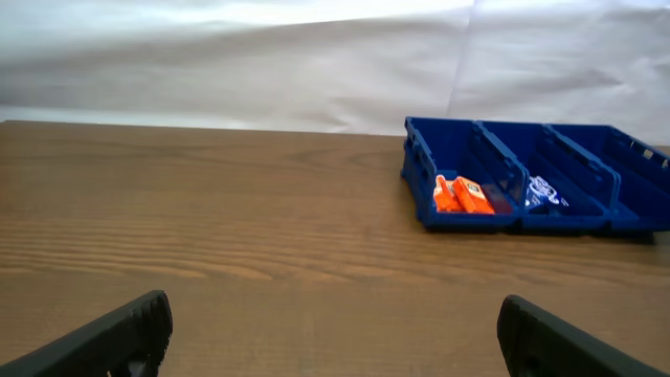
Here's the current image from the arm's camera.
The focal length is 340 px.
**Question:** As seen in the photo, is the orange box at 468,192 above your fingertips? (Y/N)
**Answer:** Y

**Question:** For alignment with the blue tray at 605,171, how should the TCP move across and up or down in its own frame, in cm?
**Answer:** 27.9 centimeters to the right / 6.9 centimeters down

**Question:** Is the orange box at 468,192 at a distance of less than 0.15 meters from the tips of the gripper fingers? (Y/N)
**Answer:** N

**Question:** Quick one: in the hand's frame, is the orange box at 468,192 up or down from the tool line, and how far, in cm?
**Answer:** 10.2 centimeters down

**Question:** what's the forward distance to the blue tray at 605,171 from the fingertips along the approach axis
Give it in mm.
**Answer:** ~277 millimeters

